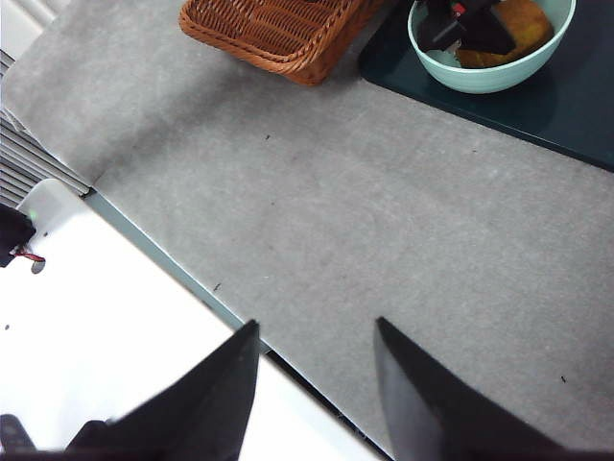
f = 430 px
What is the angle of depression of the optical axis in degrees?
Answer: 59 degrees
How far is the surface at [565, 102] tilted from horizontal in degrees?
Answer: 2 degrees
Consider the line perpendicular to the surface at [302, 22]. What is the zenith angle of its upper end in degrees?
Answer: 1 degree
